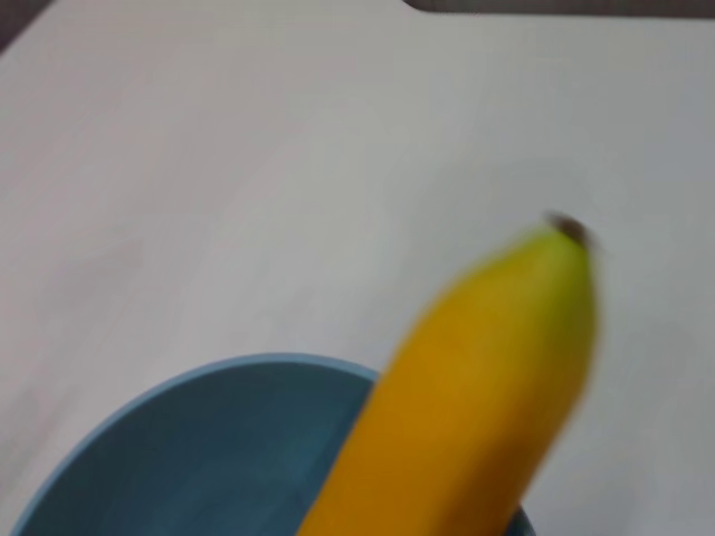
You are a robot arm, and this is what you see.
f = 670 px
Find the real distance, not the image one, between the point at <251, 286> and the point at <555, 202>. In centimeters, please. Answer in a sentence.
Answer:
I get 18 centimetres.
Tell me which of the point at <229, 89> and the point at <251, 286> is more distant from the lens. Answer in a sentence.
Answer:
The point at <229, 89> is deeper.
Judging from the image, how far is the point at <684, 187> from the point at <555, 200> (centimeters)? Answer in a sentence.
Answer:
They're about 6 centimetres apart.
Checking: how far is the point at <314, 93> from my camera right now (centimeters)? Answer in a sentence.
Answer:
I'd estimate 49 centimetres.
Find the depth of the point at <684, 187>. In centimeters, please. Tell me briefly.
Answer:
Roughly 35 centimetres from the viewpoint.
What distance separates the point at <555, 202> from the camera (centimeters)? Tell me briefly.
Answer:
36 centimetres.
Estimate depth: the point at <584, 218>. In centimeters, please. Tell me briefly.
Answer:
Estimated at 35 centimetres.
